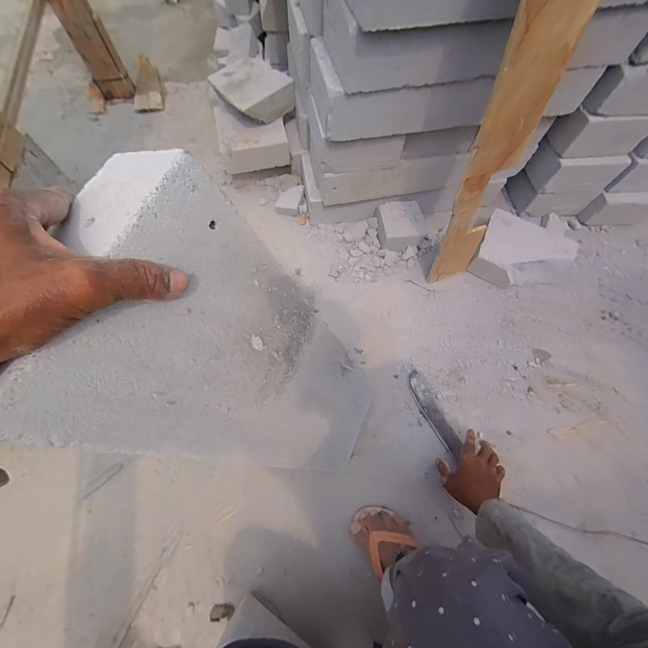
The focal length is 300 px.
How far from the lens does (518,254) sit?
89.4 cm

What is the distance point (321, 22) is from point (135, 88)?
1048mm

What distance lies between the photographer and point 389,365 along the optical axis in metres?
0.771

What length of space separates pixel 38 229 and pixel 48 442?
11.6 cm

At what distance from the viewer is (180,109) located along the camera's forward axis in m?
1.188

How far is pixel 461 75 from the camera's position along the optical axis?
0.571m

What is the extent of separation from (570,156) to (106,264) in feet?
3.577

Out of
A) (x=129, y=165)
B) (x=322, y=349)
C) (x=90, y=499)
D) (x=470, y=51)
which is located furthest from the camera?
(x=90, y=499)

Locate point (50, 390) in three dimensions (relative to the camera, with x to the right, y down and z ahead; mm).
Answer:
(-147, 36, 159)

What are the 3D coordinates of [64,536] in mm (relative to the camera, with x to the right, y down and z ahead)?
(-540, 441, 614)

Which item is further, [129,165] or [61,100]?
[61,100]

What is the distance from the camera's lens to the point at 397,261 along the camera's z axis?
0.891 m

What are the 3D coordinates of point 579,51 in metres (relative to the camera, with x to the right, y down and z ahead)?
(0.527, -0.560, 0.609)

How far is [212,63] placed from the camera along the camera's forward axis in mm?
1338

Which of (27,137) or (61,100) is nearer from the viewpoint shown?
(27,137)

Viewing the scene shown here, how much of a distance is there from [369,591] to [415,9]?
3.357ft

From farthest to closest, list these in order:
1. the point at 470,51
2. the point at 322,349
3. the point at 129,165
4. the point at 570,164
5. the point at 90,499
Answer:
the point at 570,164 > the point at 90,499 > the point at 470,51 > the point at 322,349 > the point at 129,165

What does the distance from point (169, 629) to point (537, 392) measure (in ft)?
3.144

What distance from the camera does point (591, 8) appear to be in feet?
1.346

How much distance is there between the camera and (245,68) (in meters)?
0.900

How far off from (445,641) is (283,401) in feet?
0.783

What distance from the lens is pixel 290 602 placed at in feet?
1.896

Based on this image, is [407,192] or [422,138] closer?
[422,138]
